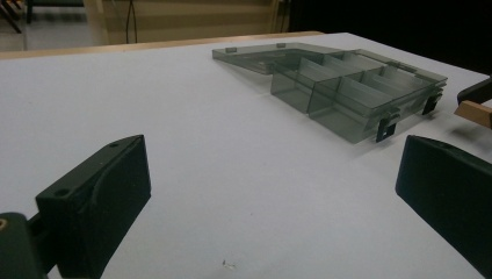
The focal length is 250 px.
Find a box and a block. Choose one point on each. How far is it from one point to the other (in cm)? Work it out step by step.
Box: pixel (347, 87), depth ≈ 28.0 cm
Block: pixel (475, 112), depth ≈ 26.3 cm
Gap across the image ≈ 13.1 cm
Depth gap = 28.0 - 26.3 = 1.7 cm
Straight-line distance = √(gap across the image² + depth gap²) = √(13.1² + 1.7²) = 13.2 cm
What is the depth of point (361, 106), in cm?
22.6
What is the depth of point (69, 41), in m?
2.31
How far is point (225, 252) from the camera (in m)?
0.14
